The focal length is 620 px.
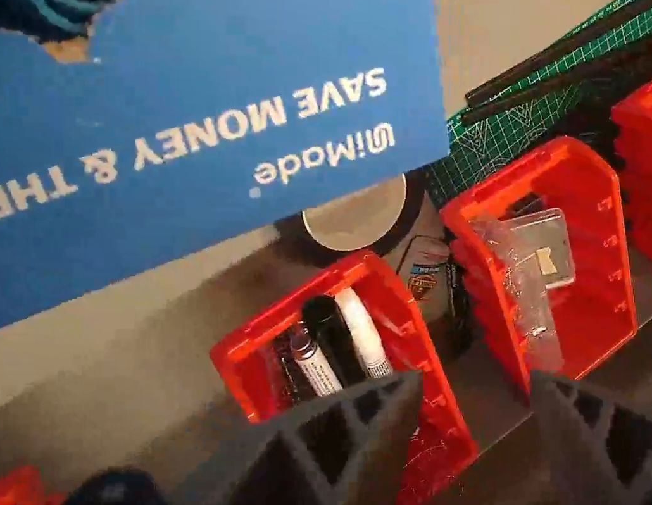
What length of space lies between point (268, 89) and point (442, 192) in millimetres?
356

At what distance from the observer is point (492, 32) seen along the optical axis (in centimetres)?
44.5

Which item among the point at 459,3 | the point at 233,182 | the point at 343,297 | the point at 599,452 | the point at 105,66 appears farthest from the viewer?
the point at 459,3

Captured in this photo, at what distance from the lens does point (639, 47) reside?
50.3 cm

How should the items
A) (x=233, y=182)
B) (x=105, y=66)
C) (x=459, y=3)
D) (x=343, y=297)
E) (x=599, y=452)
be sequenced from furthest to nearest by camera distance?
1. (x=459, y=3)
2. (x=343, y=297)
3. (x=233, y=182)
4. (x=105, y=66)
5. (x=599, y=452)

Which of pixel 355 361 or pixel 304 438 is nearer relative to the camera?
pixel 304 438

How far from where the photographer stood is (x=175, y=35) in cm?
14.1

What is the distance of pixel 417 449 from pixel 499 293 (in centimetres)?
12.9

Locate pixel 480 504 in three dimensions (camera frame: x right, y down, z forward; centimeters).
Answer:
(10.0, 17.3, 41.0)

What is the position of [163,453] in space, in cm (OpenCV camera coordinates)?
(-12.8, 15.5, 50.5)

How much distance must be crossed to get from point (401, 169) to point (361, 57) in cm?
3.6

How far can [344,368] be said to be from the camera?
0.363 meters

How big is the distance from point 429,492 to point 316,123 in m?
0.312

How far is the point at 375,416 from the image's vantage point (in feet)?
0.361

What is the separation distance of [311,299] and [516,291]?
12.0 cm

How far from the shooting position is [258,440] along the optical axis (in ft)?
0.323

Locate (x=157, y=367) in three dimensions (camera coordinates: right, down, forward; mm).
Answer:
(-121, 82, 468)

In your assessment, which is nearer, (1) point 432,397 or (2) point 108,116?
(2) point 108,116

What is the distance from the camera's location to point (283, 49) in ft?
0.497

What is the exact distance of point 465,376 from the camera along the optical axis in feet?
1.515

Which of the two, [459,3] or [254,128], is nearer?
[254,128]

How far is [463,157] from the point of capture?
19.14 inches

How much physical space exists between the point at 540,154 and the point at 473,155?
119 millimetres
